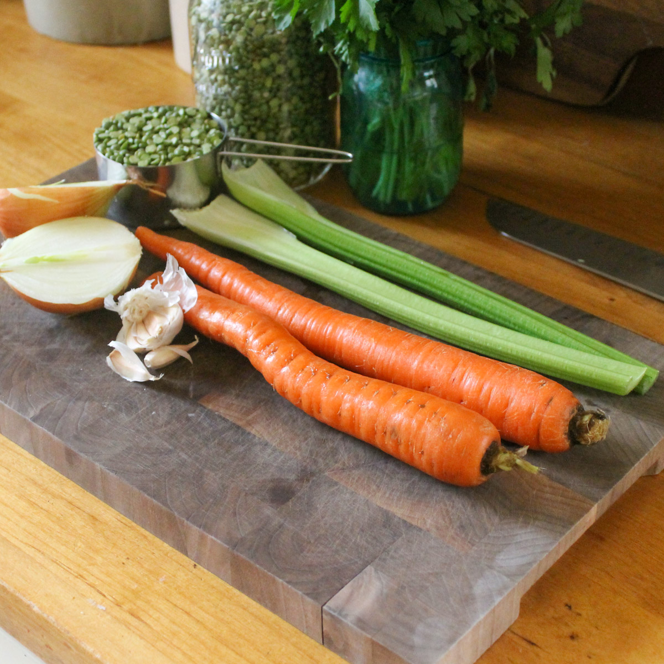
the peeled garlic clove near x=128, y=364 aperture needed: 1.3 cm
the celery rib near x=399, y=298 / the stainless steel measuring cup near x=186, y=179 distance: 14.0 cm
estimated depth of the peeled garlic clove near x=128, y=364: 65.1 cm
